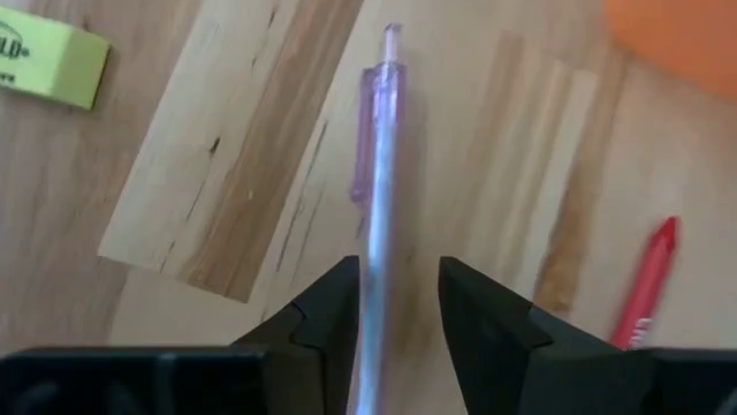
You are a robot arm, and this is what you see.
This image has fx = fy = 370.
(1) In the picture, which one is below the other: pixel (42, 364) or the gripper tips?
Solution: Pixel (42, 364)
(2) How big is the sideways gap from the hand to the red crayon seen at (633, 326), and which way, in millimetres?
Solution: Right 82 mm
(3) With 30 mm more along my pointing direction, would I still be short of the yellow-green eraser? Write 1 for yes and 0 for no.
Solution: 0
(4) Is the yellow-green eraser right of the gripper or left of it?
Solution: Left
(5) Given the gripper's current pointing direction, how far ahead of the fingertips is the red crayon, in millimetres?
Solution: ~12 mm
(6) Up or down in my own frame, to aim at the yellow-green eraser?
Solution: Up
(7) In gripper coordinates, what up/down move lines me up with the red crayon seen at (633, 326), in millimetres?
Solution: Down 27 mm
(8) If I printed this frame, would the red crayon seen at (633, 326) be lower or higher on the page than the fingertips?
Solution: Lower
